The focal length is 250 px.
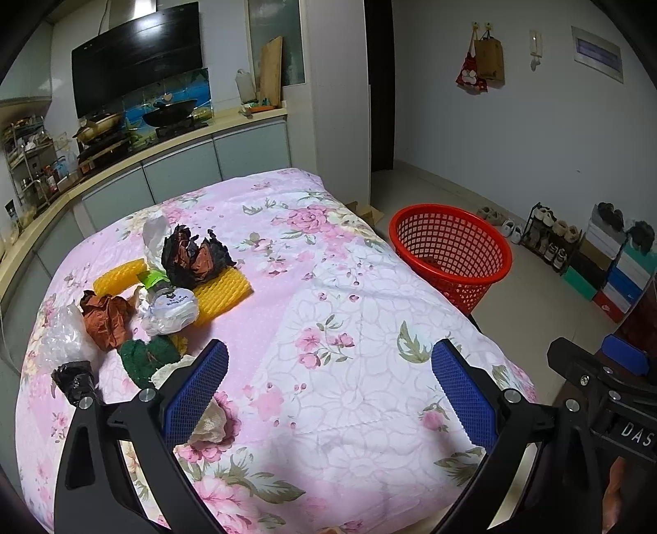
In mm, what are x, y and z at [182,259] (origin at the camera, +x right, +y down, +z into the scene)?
(-160, -15, 248)

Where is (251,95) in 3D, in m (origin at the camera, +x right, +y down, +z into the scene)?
(-0.481, -1.114, 1.256)

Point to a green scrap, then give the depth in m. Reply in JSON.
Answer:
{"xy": [143, 355], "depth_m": 0.177}

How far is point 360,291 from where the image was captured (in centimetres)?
25.5

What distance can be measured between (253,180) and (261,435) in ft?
1.637

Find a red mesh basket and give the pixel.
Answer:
(449, 254)

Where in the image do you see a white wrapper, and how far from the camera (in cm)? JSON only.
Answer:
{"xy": [170, 312], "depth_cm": 19.1}

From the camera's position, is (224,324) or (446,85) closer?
(224,324)

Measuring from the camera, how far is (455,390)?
82 mm

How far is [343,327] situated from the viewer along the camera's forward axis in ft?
0.743

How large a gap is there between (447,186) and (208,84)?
80.74 inches

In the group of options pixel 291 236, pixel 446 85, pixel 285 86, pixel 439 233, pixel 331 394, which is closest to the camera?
pixel 331 394

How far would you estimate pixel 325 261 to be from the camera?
29.8 centimetres

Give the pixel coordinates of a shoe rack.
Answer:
[550,238]

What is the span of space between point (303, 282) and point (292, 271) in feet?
0.078

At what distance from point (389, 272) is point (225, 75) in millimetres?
1714

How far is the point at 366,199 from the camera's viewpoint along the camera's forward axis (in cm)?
133.4

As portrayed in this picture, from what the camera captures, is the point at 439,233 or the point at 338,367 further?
the point at 439,233

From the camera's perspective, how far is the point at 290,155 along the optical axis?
122.8 centimetres

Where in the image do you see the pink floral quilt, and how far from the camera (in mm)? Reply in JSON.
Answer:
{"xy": [328, 320], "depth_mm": 232}

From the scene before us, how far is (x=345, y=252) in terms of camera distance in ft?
1.002

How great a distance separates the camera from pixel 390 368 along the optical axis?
7.63 inches
